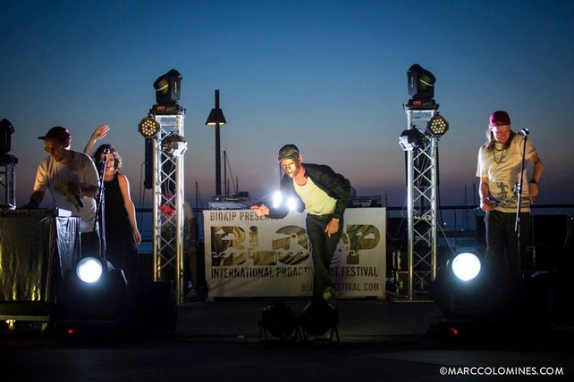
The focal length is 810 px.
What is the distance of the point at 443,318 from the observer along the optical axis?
6.47m

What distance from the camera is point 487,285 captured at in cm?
634

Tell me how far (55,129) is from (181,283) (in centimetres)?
372

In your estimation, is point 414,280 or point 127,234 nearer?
point 127,234

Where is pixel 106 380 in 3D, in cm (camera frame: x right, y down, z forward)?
(-105, 111, 470)

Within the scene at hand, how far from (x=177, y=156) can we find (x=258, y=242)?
5.01 feet

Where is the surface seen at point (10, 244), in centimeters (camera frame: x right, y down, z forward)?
(-228, 44, 668)

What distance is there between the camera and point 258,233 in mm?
10523

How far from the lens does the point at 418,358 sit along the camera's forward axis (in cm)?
544

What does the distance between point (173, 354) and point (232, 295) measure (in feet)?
15.5

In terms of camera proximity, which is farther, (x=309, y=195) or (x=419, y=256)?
(x=419, y=256)

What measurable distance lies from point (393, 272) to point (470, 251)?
4.97 metres

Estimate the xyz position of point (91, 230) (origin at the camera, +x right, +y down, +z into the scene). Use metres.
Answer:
(-1.77, 0.36, 7.33)

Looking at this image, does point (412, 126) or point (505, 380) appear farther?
point (412, 126)

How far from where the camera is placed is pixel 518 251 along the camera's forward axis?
6926 millimetres

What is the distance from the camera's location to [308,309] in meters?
6.42

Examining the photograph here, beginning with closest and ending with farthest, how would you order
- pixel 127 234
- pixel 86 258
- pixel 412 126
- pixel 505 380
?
pixel 505 380, pixel 86 258, pixel 127 234, pixel 412 126

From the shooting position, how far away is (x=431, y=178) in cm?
1036

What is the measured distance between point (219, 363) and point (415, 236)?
280 inches

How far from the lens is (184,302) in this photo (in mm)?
10664

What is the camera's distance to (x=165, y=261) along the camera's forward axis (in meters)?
11.5

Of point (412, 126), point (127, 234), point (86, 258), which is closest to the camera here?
point (86, 258)

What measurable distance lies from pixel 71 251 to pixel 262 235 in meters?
3.85
